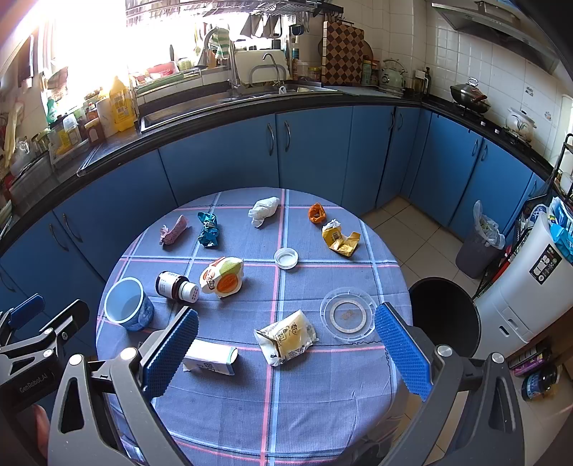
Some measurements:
Input: Please verify whether the lens is less than 13 inches from the point at column 278, row 183.
Output: no
Input: Estimate the distance from the camera to the point at column 327, row 58. Report lengths in inches. Leave out the unit.
Output: 34.7
Input: distance from camera to the point at column 381, row 220? Report lengths in inches. Leave out the unit.
Output: 52.9
Input: Give me the depth of the round table located at column 322, row 412. Report lengths in inches. Leave out the unit.
Output: 8.3
Input: Quick one: depth of the point at column 340, row 128? Report lengths in inches. Leave out the unit.
Output: 30.9
